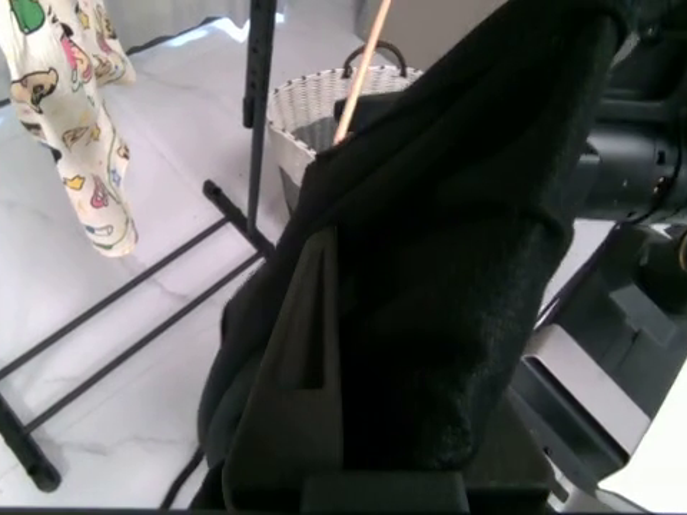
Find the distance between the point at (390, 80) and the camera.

107.2 cm

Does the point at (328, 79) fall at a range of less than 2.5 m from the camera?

Yes

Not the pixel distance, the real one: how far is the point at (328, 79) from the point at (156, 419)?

85.4 cm

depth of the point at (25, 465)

89.4 cm

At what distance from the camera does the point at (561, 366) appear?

48.3 cm

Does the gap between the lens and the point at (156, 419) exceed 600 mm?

Yes

